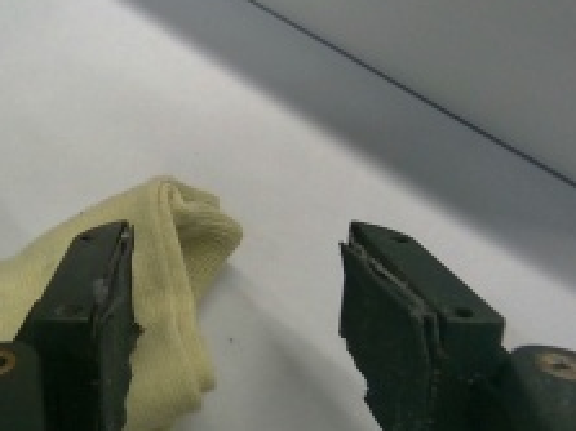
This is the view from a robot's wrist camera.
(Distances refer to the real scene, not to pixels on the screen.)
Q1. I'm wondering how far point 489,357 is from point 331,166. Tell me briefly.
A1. Close to 3.8 in.

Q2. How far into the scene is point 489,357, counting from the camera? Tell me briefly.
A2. Approximately 2.9 in.

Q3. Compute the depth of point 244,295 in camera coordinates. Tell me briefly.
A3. Maybe 5.4 in.

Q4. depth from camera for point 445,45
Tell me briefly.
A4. Roughly 6.1 in from the viewpoint.

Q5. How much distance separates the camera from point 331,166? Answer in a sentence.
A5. It's about 6.4 in away.

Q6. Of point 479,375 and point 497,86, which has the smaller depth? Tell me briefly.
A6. Point 479,375, by the look of it.

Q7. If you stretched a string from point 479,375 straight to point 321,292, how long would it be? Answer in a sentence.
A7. They're about 2.7 in apart.

